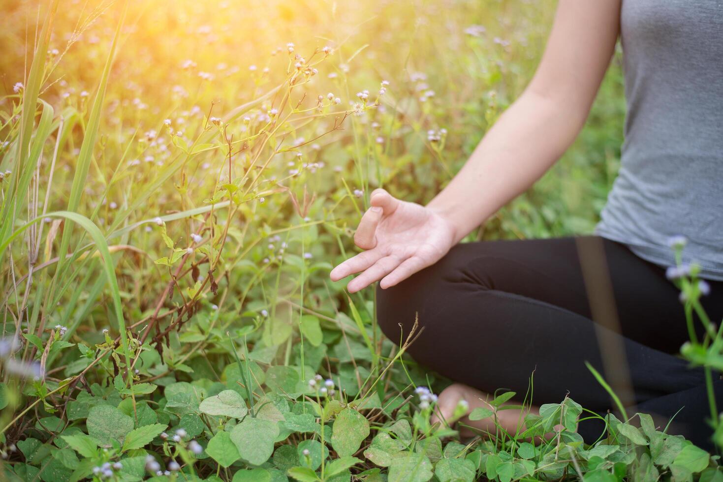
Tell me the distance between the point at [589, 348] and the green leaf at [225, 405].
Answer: 63.3 centimetres
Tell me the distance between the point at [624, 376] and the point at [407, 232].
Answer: 44.7 centimetres
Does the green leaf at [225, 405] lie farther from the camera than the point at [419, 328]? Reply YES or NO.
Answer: NO
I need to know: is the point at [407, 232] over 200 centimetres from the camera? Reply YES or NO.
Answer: NO
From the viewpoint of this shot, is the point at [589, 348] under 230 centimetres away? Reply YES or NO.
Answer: YES
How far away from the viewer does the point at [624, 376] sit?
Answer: 124.2 centimetres
